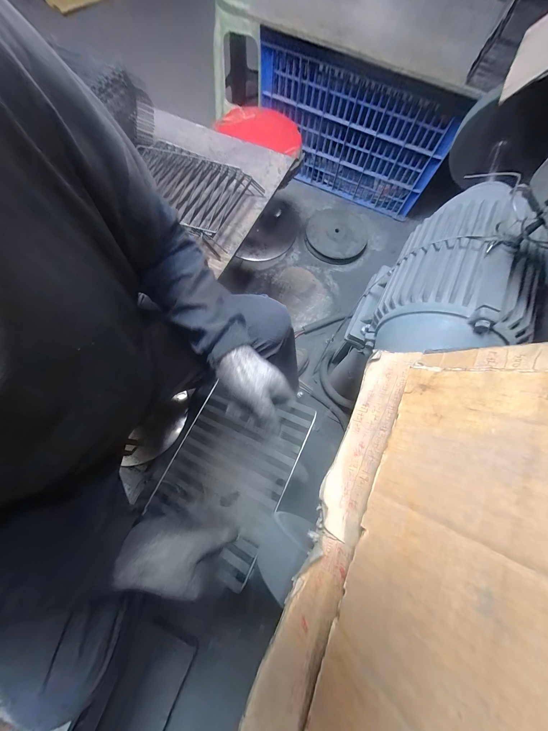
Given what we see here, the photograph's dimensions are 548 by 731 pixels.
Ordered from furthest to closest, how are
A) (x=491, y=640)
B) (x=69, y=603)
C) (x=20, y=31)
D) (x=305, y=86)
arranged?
(x=305, y=86), (x=69, y=603), (x=20, y=31), (x=491, y=640)

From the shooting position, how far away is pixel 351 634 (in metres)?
0.162

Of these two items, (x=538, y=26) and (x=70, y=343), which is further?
(x=538, y=26)

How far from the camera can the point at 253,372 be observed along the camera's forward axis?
1.230 ft

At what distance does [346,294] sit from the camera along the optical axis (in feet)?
3.722

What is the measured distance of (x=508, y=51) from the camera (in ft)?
2.568

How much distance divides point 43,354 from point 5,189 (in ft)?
0.400

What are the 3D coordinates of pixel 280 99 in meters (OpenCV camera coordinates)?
(0.027, -1.159, 1.112)

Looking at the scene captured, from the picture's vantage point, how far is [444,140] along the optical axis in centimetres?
99.0

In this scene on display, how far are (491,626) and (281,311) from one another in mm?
486

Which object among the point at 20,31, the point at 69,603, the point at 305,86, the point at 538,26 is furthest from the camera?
the point at 305,86

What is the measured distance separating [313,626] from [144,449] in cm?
83.8

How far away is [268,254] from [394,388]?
108.8 centimetres

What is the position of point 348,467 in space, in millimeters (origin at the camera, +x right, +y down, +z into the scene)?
(71, 98, 244)

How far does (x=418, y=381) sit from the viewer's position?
0.674 ft

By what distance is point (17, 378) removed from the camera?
0.211m

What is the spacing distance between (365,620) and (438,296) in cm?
34.1

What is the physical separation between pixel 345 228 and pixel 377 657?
4.501 ft

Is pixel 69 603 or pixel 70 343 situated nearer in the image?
pixel 70 343

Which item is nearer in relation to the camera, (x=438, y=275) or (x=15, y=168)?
(x=15, y=168)

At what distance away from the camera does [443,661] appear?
124mm

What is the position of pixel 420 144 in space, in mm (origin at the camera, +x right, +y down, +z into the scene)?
(610, -920, 1063)

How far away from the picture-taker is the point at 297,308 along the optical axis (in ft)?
3.711
